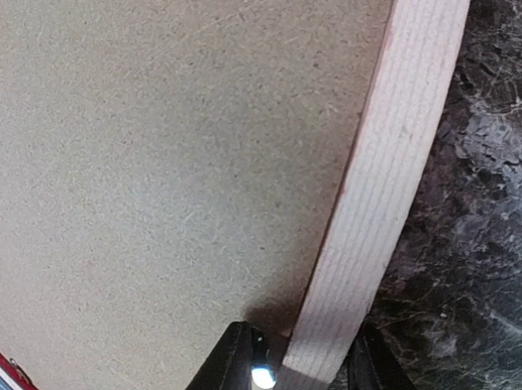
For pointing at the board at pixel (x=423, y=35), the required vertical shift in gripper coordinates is up.
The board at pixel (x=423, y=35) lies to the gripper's right.
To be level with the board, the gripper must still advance 9mm.
